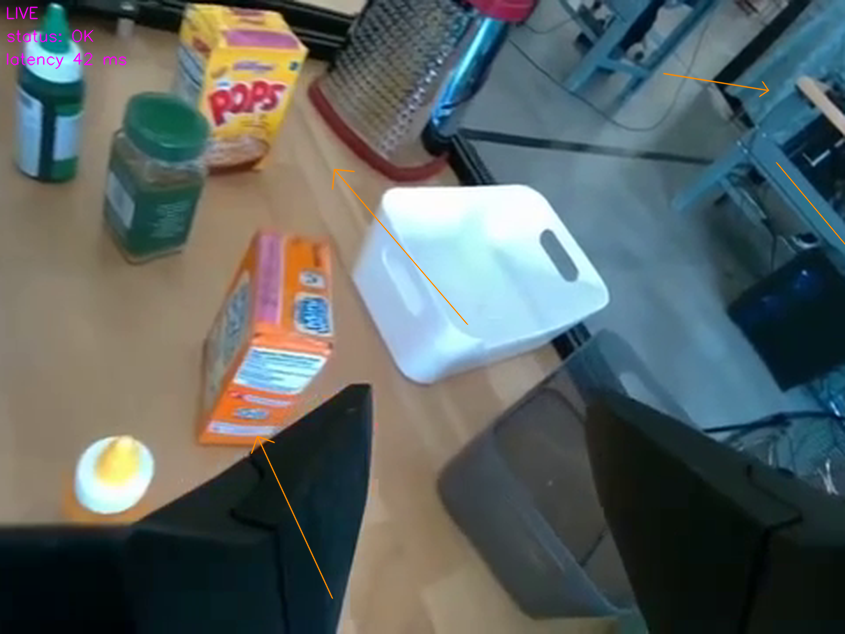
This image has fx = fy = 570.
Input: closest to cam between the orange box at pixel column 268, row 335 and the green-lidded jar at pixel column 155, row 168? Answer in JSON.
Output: {"estimate": "orange box"}
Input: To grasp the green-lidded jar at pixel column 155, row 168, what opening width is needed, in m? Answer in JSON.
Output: {"estimate_m": 0.055}
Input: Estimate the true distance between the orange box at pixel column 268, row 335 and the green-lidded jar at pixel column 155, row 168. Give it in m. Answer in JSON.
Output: {"estimate_m": 0.141}
